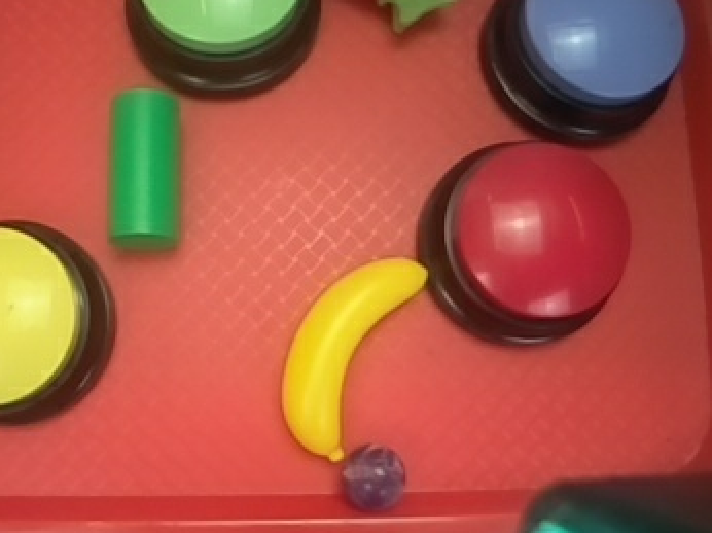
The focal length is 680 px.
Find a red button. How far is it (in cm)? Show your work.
Pixel: (540, 219)
Endpoints: (451, 230), (628, 230)
Size in pixels = 628 - 451 = 177 px
Physical size ≈ 7.3 cm
Depth = focal length * physical size / size in pixels = 680 * 7.3 / 177 = 28.0 cm
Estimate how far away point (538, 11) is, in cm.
27.8
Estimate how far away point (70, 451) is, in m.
0.291
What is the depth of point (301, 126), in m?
0.308
